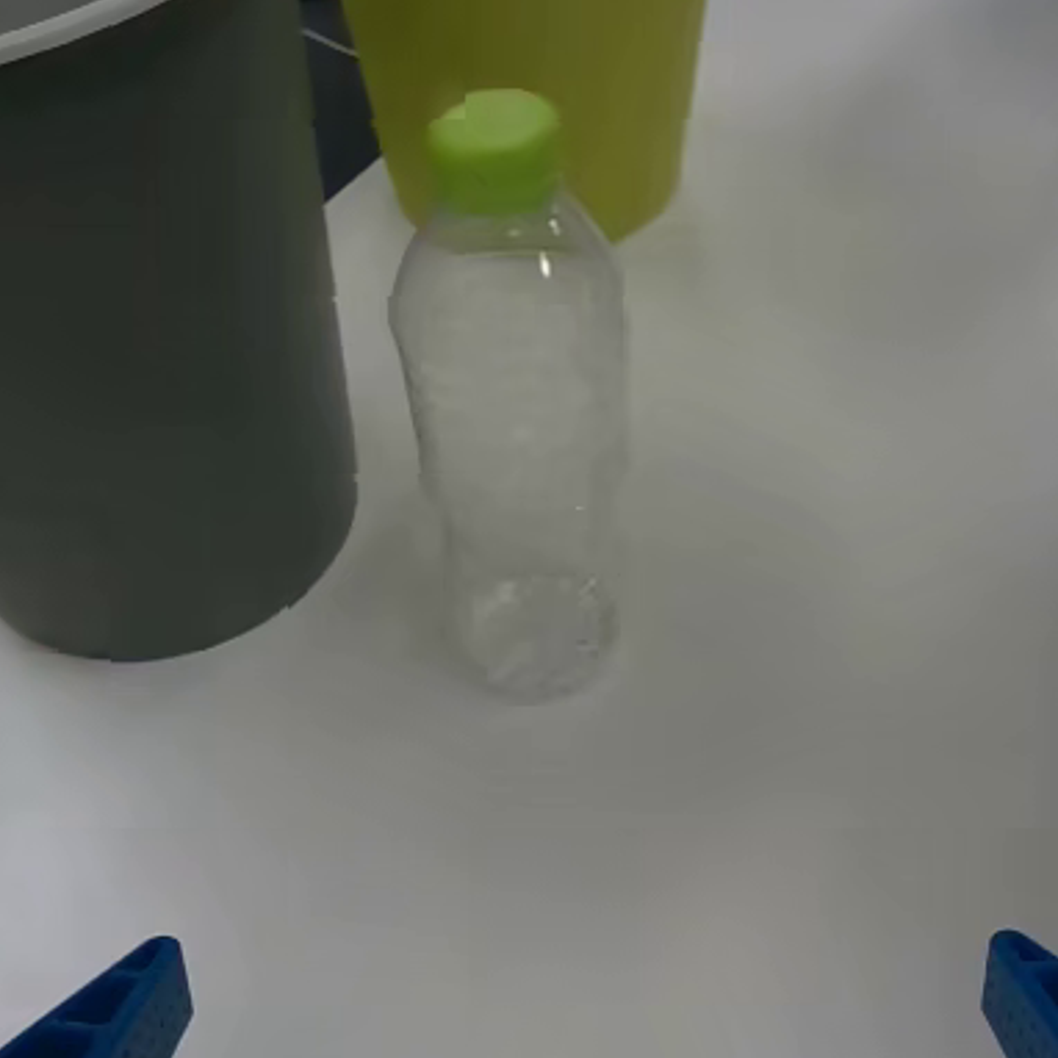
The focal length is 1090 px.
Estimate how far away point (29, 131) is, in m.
0.236
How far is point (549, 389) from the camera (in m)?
0.283
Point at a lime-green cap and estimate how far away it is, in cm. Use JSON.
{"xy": [486, 148], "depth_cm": 24.1}
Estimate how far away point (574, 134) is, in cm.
49.9
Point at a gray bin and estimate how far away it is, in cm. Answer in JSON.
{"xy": [139, 383], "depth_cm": 30.8}
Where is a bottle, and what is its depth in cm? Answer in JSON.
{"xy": [508, 328], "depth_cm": 26.9}
